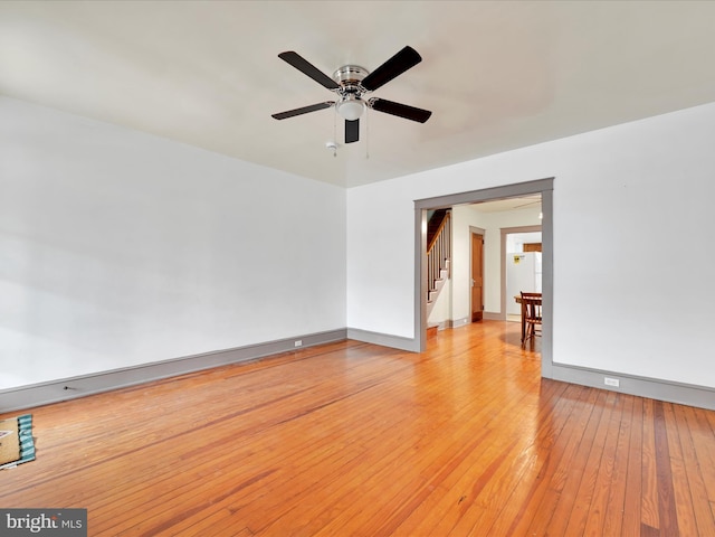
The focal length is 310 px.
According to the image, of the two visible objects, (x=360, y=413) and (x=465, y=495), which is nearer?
(x=465, y=495)

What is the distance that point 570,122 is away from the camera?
3361 mm

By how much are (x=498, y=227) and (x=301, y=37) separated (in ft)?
24.2

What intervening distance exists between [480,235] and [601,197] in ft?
15.8

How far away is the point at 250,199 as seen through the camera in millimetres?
4754

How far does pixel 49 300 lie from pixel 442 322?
644 cm

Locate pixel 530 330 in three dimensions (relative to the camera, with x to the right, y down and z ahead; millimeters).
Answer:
(3279, 1178, 5957)

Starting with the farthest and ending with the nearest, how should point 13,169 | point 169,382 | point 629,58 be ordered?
point 169,382 > point 13,169 > point 629,58

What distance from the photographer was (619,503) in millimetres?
1804

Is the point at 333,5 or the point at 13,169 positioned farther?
the point at 13,169

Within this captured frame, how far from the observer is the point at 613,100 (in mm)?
2914

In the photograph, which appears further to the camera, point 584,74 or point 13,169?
point 13,169

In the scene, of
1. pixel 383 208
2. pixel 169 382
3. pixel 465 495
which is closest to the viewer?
pixel 465 495

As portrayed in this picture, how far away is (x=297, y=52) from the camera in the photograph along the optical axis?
7.50 ft

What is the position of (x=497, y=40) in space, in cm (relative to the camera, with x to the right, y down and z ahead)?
(96, -156, 216)

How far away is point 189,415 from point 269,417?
2.51 feet

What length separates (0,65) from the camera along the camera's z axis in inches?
97.7

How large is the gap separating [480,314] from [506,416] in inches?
227

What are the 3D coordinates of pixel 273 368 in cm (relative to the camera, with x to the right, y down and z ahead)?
(-116, 138, 433)

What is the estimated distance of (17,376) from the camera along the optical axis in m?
3.01

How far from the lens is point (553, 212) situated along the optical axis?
386cm

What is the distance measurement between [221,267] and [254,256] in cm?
53

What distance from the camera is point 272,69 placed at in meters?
2.48
